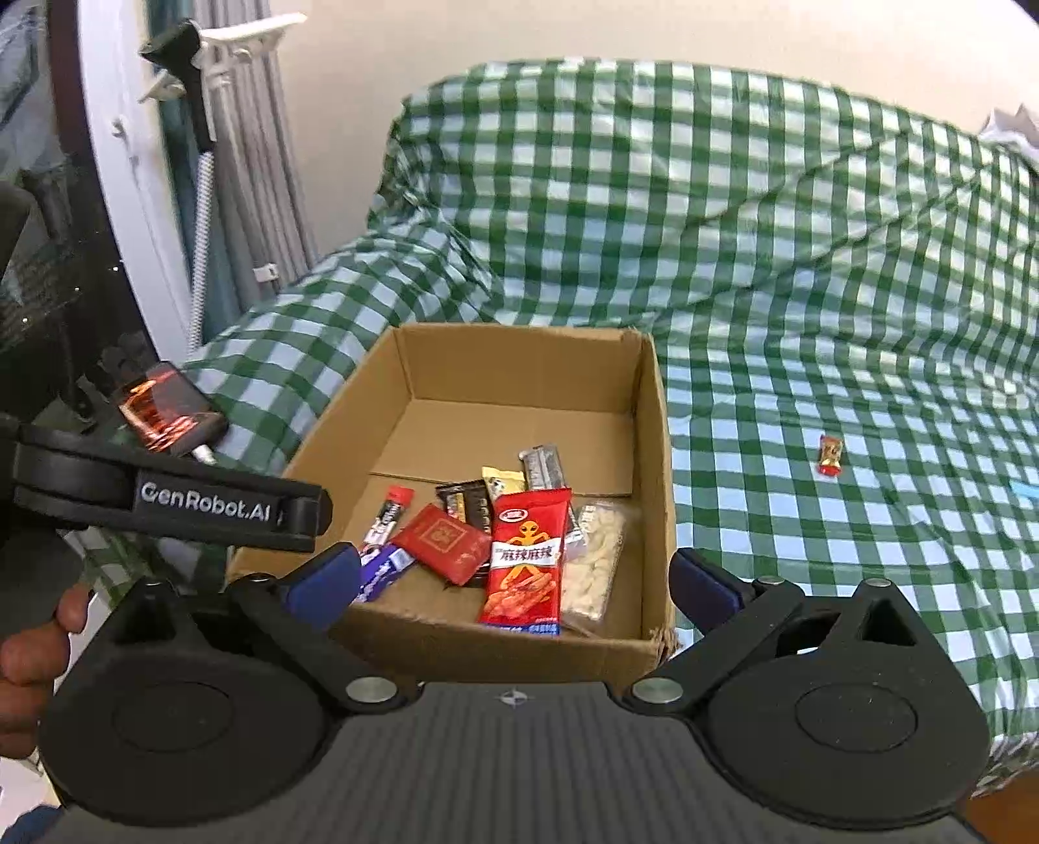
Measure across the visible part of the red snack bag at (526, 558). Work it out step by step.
Physical size ≈ 5.4 cm
Opposite edges: (490, 555), (561, 562)
Size in the image = √((561 − 490)² + (562 − 555)²) = 71 px
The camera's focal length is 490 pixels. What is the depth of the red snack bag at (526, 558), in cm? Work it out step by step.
Depth = focal length × physical size ÷ size in the image = 490 × 5.4 ÷ 71 = 37.3 cm
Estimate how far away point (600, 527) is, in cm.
38.0
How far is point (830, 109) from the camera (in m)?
0.501
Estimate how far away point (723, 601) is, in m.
0.098
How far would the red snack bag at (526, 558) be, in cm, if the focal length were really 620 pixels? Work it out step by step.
Depth = focal length × physical size ÷ size in the image = 620 × 5.4 ÷ 71 = 47.2 cm
